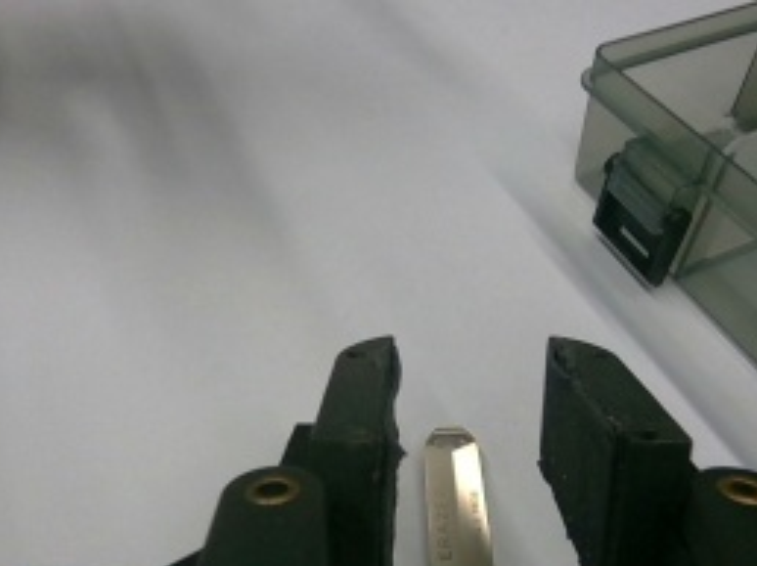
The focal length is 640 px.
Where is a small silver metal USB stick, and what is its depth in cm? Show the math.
Location: (462, 520)
Endpoints: (426, 522), (487, 517)
Size in the image = sqrt((487 - 426)^2 + (522 - 517)^2) = 61 px
Actual size ≈ 1.3 cm
Depth = focal length * actual size / size in the image = 640 * 1.3 / 61 = 13.6 cm
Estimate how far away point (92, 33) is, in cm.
25.6
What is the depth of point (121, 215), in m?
0.191
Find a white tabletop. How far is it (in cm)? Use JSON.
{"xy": [159, 265], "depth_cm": 17.8}
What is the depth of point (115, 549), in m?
0.130
